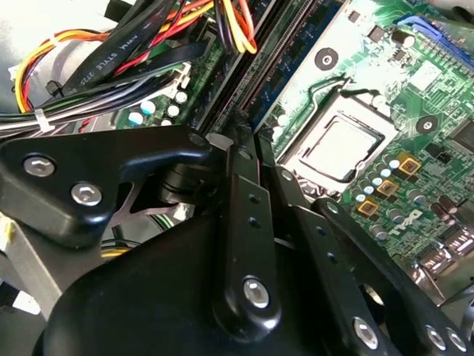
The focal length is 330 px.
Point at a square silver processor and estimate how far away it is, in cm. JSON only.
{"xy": [348, 133], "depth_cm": 18.3}
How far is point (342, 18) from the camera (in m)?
0.15
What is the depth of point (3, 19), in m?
0.17
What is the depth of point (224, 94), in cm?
16.9
